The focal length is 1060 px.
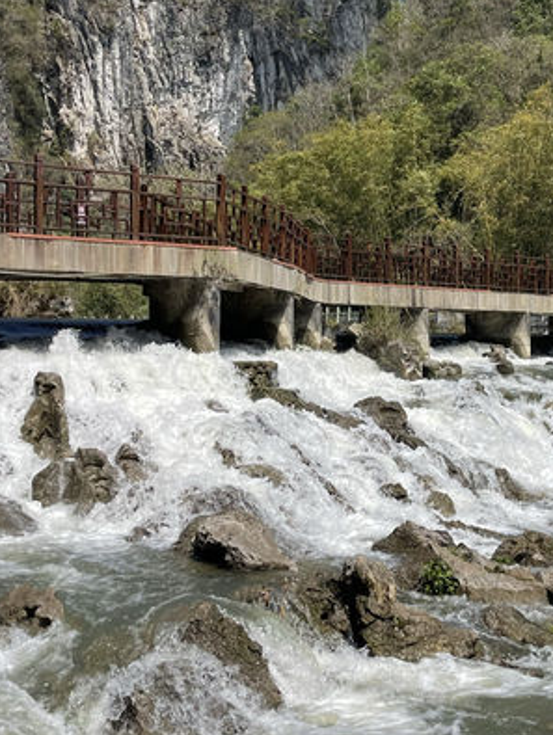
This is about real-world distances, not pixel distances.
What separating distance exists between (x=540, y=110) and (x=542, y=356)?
544 inches

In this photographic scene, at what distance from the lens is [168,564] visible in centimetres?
1125

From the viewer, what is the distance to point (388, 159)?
37.0 meters

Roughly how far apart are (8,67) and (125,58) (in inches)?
300

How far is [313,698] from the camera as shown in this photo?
883cm

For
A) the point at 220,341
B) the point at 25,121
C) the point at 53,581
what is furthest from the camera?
the point at 25,121

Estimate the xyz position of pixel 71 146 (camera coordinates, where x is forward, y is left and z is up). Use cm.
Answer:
(6304, 1197, 1311)

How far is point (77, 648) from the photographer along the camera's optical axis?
8982 mm

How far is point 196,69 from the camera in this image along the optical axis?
64.9 meters

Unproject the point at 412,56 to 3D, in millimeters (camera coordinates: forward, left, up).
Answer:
(56027, -7359, 16893)

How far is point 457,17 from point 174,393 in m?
45.3

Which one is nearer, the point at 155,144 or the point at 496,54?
the point at 496,54

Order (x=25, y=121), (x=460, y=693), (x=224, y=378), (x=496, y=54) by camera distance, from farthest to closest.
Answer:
(x=25, y=121)
(x=496, y=54)
(x=224, y=378)
(x=460, y=693)

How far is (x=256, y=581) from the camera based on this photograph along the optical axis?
10582 mm

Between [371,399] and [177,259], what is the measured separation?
13.4 ft

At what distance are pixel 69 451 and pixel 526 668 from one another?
752cm

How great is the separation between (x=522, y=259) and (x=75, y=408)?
18.5 m

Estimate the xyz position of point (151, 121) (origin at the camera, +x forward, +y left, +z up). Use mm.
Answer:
(64543, 7527, 15001)

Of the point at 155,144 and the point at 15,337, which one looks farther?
the point at 155,144

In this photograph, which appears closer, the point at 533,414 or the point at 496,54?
the point at 533,414

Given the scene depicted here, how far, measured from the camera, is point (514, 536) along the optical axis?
13.1 metres

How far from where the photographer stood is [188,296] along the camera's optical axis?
753 inches

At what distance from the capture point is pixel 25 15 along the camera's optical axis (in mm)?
59213
